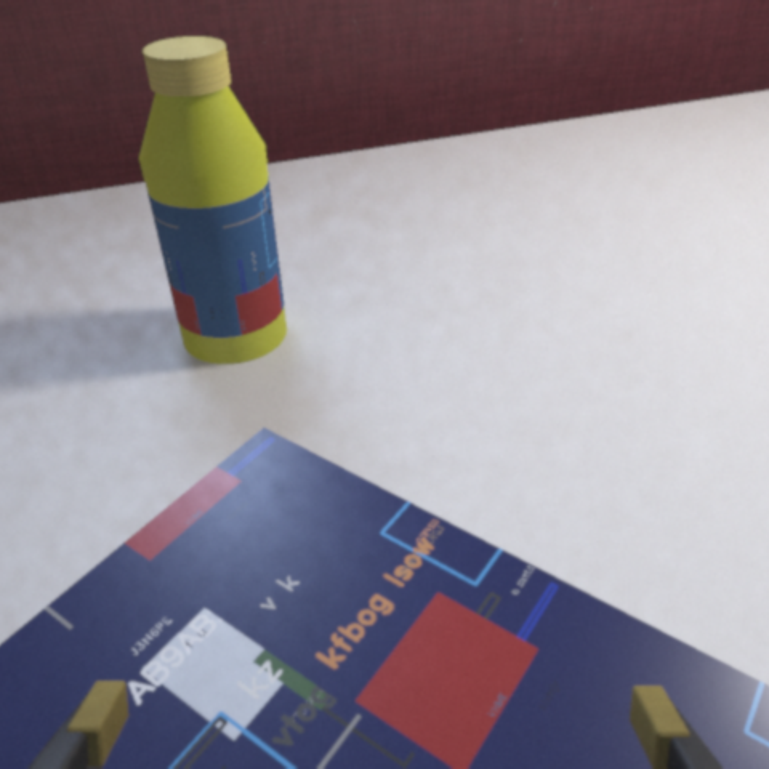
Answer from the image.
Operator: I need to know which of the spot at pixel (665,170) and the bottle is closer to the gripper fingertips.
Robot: the bottle
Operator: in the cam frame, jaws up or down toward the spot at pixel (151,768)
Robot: down
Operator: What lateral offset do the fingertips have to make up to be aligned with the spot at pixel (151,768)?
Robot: 0.053 metres to the left
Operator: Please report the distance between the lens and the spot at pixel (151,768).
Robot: 0.172 metres
